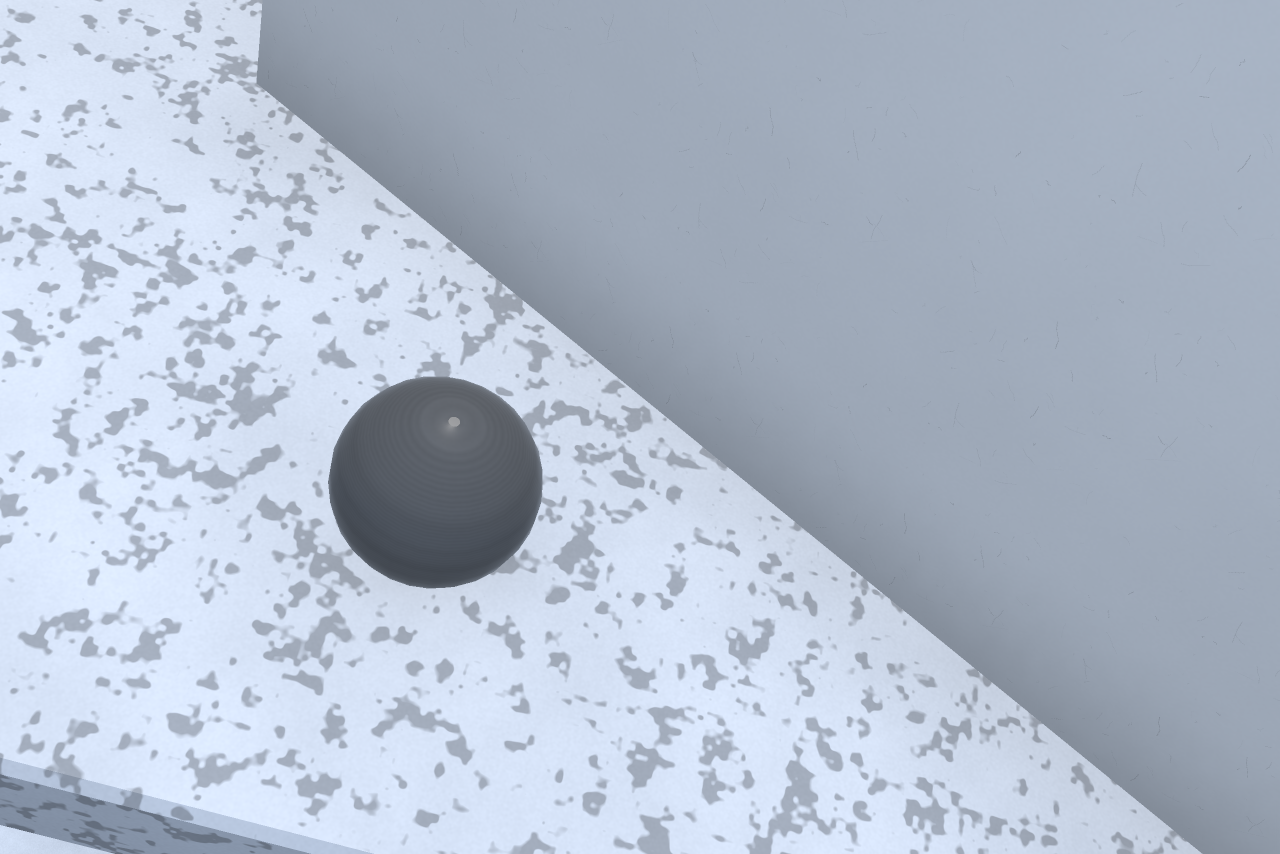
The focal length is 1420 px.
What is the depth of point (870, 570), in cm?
30.3
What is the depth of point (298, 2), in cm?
31.5
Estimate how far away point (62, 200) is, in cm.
30.6
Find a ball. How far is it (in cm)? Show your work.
Pixel: (435, 482)
Edges: (360, 557), (510, 407)
Apparent size = √((510 - 360)² + (557 - 407)²) = 212 px
Real size ≈ 3.8 cm
Distance from the camera = focal length × real size / apparent size = 1420 × 3.8 / 212 = 25.5 cm
